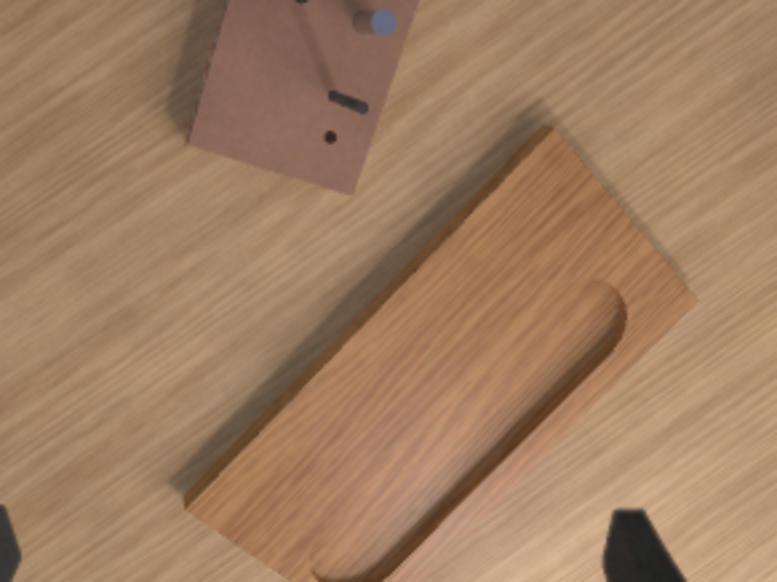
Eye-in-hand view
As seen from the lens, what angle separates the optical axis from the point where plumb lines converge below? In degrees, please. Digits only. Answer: 24
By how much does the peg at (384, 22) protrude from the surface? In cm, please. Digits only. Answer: 2.7
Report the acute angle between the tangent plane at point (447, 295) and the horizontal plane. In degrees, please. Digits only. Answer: 0
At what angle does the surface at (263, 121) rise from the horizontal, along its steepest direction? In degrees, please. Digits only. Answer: 0
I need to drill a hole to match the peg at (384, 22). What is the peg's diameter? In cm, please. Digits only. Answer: 0.9
